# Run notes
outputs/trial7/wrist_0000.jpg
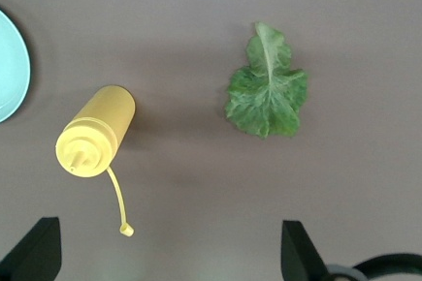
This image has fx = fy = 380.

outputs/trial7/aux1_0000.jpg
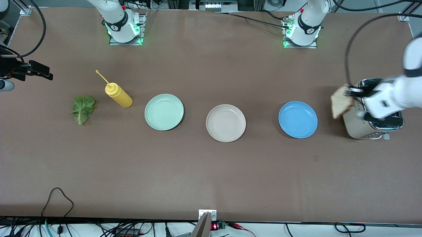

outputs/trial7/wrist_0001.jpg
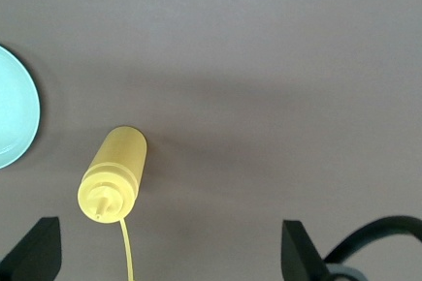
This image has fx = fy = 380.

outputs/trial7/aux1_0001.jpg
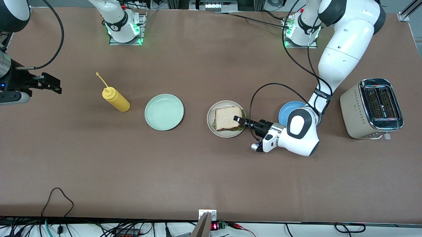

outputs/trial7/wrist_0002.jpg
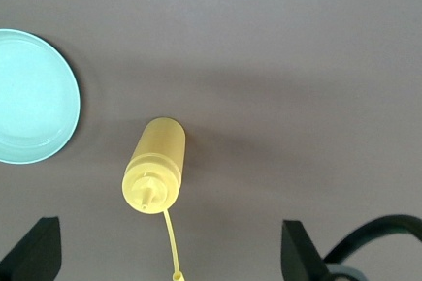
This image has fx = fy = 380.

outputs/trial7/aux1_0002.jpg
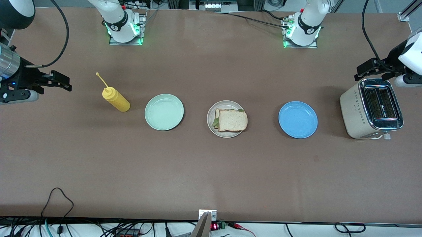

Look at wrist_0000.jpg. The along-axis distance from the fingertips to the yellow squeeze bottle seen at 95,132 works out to 23.6cm.
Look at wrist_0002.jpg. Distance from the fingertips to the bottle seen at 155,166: 25.4cm.
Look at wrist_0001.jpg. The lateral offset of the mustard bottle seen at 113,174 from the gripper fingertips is 8.1cm to the left.
